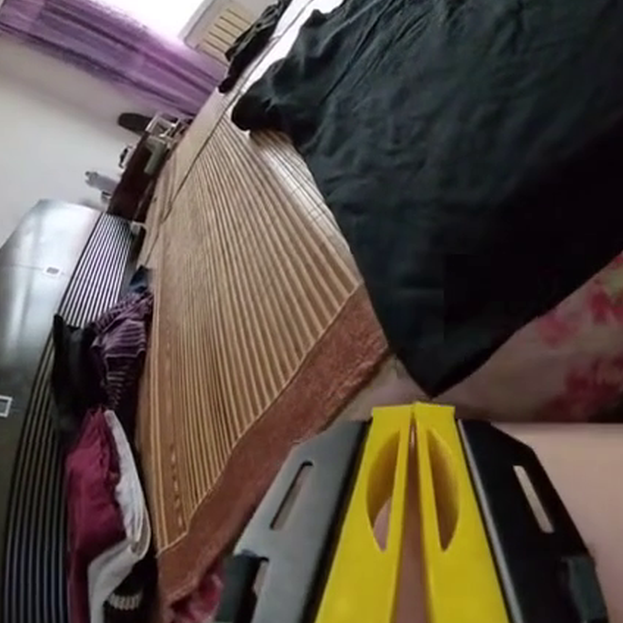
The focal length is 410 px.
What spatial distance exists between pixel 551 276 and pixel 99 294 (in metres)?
1.743

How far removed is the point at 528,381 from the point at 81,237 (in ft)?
7.079

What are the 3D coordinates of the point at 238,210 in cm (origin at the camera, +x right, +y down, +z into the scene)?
(-11.2, -15.3, 63.6)

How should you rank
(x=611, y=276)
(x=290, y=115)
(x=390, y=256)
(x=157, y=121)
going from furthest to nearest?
1. (x=157, y=121)
2. (x=290, y=115)
3. (x=390, y=256)
4. (x=611, y=276)

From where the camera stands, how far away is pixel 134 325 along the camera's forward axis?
0.855 meters

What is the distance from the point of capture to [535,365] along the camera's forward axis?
224 mm

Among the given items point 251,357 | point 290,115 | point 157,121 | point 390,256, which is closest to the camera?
point 390,256

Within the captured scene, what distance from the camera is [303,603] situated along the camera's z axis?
61mm

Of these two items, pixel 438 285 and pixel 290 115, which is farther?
pixel 290 115

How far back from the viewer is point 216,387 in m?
0.434

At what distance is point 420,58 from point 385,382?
300 millimetres

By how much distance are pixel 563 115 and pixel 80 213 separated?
238.9cm

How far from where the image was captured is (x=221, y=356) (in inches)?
17.82

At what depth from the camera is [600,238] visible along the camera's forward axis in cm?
19.0

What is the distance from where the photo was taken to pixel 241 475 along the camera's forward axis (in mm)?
326

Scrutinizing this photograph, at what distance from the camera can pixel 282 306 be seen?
0.383 metres

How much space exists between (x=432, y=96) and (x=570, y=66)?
4.71 inches

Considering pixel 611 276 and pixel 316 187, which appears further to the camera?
pixel 316 187

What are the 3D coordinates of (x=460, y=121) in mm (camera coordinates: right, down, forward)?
(95, -136, 265)

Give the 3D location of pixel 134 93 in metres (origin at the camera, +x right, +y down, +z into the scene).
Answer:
(-1.783, -2.170, 3.761)

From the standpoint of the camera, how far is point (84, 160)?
2947 millimetres

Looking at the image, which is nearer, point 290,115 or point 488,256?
point 488,256

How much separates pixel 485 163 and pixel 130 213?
251.1 cm
